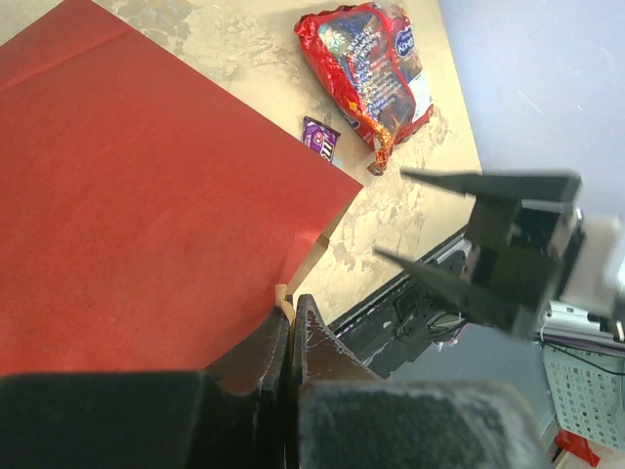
I'd like the distance from the camera to point [445, 281].
=> About 28.5 cm.
I'd like the distance from the camera to point [609, 427].
=> About 79.8 cm.
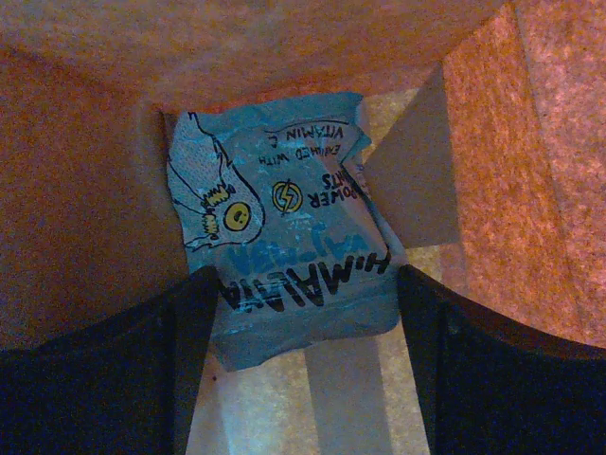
I'd like the distance from the camera to point [235, 164].
=> About 14.3 cm.
I'd like the distance from the camera to point [146, 417].
=> About 8.5 cm.
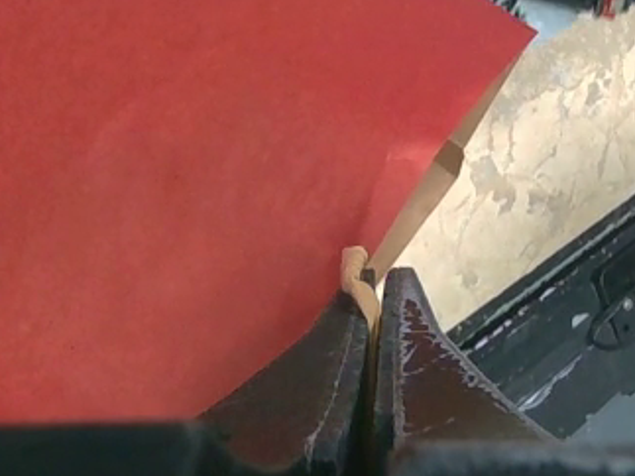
I'd like the distance from the camera to point [447, 374].
=> About 9.1 cm.
I'd like the distance from the camera to point [457, 384].
=> About 8.8 cm.
